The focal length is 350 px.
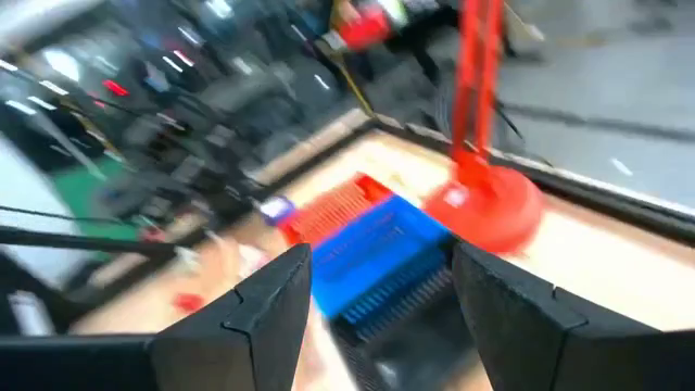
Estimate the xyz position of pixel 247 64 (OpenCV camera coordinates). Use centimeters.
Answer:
(-91.9, -110.8, 297.2)

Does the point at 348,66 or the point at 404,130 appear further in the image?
the point at 348,66

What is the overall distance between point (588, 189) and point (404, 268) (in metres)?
0.216

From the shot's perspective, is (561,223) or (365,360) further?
(561,223)

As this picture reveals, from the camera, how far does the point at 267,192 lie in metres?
0.756

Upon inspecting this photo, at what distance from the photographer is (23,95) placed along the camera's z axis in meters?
2.507

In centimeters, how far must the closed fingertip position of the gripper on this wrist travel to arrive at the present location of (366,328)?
26.1

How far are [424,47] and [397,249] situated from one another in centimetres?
297.6

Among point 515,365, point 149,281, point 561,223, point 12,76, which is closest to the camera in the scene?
point 515,365

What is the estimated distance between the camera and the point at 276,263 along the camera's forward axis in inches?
3.50

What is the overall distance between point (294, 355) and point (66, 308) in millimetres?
803

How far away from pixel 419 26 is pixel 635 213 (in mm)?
2991

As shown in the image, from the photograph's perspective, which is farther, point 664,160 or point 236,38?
point 236,38

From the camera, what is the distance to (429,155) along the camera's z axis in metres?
0.601

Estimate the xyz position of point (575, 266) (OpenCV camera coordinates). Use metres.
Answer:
(0.204, 0.066, 0.324)

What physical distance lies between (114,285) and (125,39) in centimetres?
264.2

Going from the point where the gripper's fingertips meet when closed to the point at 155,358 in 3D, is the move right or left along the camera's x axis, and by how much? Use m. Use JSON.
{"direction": "left", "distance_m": 0.031}

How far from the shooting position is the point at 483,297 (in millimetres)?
85

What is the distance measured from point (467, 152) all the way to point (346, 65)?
2.961 m

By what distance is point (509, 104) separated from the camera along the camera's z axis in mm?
2363

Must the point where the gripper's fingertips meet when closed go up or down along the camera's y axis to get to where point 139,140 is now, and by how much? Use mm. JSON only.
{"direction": "up", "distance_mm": 99}

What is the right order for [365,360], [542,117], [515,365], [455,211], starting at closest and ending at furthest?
[515,365], [365,360], [455,211], [542,117]

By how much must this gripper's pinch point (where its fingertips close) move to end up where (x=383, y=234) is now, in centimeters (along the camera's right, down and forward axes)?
(2.7, 3.2, 35.2)

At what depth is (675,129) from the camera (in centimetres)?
156.1

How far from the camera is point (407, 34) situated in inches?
117.74

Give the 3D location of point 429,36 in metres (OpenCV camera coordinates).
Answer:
(0.635, -1.357, 2.993)

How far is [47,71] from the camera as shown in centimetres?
247.9
